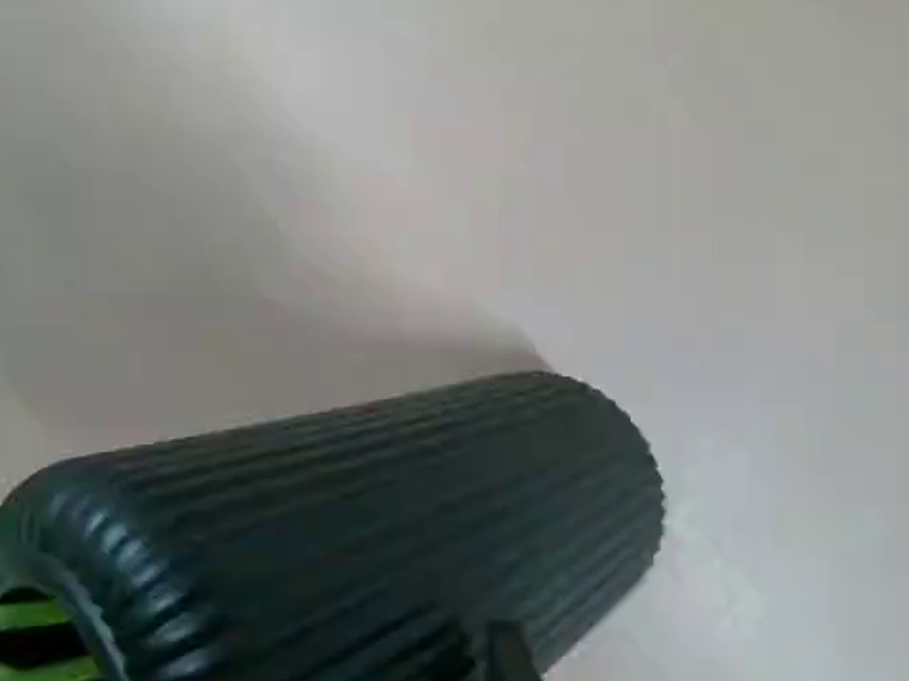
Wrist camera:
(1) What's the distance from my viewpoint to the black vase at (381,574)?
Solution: Roughly 13.1 cm
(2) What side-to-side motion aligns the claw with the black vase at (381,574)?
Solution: 0.8 cm to the right
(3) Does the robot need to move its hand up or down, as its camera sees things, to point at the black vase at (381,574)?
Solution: Up
